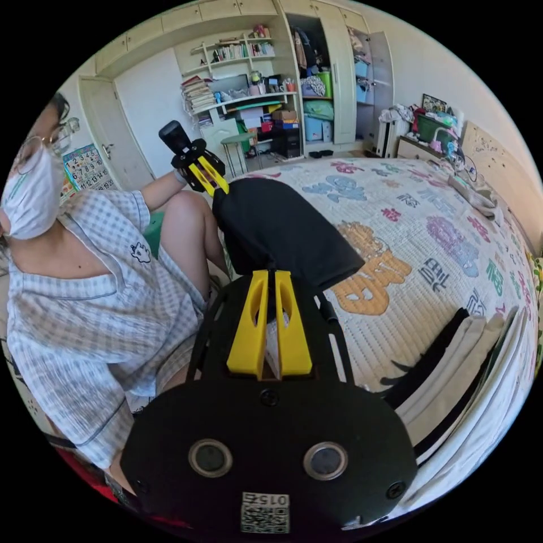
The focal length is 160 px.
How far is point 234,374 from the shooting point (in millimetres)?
58

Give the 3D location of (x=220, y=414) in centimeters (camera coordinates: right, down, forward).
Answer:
(-1.6, 4.5, 3.8)

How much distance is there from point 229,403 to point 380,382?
0.644ft

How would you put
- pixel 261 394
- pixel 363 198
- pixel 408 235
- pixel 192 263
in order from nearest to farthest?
pixel 261 394 < pixel 408 235 < pixel 363 198 < pixel 192 263

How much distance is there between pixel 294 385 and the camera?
4.8cm

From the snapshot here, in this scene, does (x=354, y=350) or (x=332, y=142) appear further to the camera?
(x=332, y=142)

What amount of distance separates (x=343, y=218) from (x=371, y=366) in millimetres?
276

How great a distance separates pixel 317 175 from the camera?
42.5cm

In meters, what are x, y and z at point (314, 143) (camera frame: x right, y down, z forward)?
(0.609, -1.788, 1.697)

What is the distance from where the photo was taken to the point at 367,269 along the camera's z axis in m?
0.225

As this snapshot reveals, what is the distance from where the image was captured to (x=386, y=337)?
0.544 ft

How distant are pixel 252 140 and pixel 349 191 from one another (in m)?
2.114

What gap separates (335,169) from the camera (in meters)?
0.445

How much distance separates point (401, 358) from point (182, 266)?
58.6 cm

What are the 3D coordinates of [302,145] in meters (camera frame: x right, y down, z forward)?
(0.430, -1.672, 1.641)

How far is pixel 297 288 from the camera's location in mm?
98

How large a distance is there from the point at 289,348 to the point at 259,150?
273.5 cm

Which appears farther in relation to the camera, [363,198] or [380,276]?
[363,198]

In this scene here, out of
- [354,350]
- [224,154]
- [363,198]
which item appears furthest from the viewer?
[224,154]

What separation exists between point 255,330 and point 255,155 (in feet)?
8.779

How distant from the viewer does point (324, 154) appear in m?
1.737

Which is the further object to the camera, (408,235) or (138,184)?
(138,184)

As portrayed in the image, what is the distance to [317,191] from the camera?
36.9 centimetres
